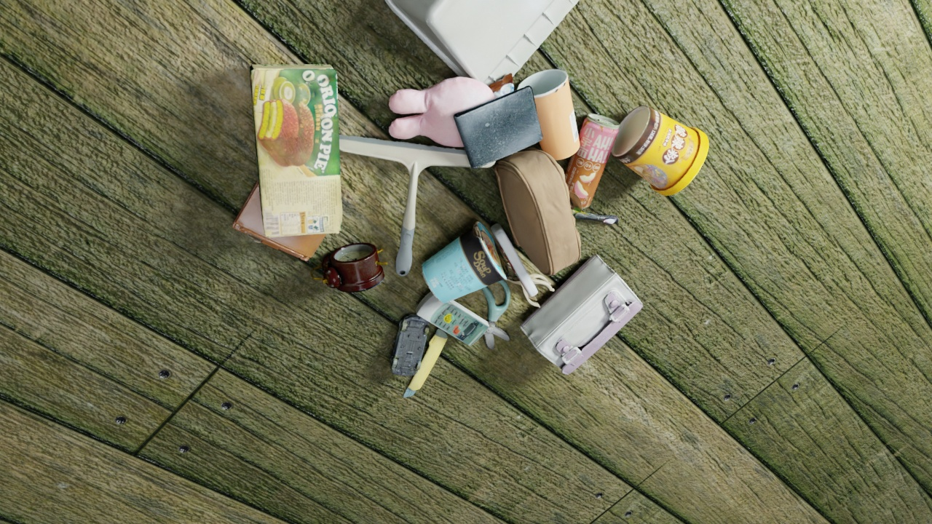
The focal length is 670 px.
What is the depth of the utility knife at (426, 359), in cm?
125.2
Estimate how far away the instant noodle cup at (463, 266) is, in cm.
111.6
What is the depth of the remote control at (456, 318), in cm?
118.8
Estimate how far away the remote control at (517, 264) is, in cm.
113.9
